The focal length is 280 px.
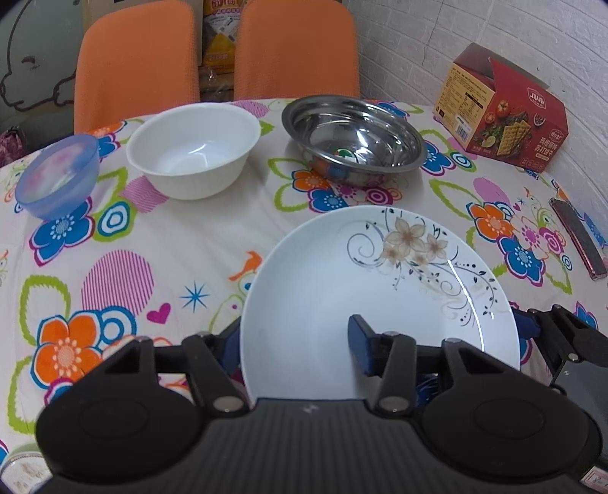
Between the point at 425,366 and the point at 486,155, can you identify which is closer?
the point at 425,366

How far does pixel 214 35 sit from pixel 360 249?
3.413ft

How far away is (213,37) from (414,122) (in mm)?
854

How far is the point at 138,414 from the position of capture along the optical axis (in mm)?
48

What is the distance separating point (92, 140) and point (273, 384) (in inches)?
10.42

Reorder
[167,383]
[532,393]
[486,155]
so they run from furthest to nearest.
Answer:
1. [486,155]
2. [167,383]
3. [532,393]

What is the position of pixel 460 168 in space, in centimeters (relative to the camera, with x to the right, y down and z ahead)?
(19.5, -11.2, 32.9)

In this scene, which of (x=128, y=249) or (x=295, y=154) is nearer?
(x=128, y=249)

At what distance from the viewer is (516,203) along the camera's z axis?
0.312 metres

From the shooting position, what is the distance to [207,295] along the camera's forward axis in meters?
0.175

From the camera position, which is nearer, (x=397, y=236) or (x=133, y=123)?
(x=397, y=236)

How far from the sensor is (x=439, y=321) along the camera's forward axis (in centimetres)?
17.0

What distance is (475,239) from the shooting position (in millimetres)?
251

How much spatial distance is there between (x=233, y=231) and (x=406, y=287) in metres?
0.130

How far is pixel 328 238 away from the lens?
16.9cm

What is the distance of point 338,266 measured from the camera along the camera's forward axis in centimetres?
17.2

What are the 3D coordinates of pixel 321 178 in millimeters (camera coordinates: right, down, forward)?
(7, -70, 261)

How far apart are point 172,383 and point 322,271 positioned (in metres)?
0.112

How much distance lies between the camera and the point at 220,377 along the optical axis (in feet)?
0.230

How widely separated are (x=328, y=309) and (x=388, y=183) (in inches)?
6.55

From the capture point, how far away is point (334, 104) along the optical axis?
27.5cm

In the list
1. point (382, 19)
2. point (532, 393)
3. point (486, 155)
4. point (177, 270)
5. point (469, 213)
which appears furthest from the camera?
point (382, 19)

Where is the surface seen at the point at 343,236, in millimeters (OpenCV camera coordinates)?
(18, -10, 173)
